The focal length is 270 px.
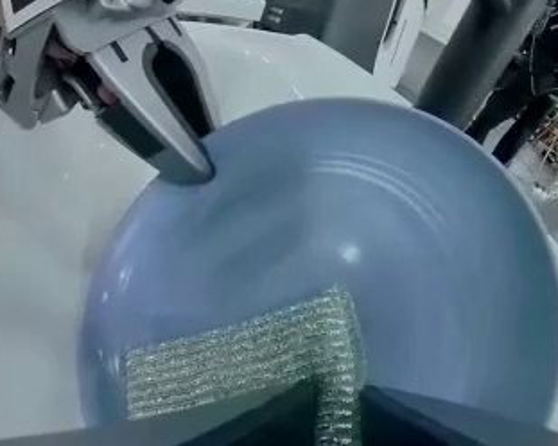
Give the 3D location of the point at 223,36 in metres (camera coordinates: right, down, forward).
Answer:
(-0.082, -0.248, 0.334)

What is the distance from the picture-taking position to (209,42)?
314mm

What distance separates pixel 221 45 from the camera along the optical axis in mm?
312

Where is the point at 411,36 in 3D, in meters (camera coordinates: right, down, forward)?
(0.603, -0.949, 1.101)

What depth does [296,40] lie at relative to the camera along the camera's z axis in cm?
37.1

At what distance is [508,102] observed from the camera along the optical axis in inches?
45.21

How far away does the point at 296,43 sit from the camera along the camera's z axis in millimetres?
359

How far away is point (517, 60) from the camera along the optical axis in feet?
3.408

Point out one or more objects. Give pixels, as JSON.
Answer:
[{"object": "blue plate", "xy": [383, 240]}, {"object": "green scrubber", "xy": [241, 351]}]

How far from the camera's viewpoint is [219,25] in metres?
0.362

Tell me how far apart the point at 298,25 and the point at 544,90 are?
1325mm

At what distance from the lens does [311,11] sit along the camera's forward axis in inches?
37.00
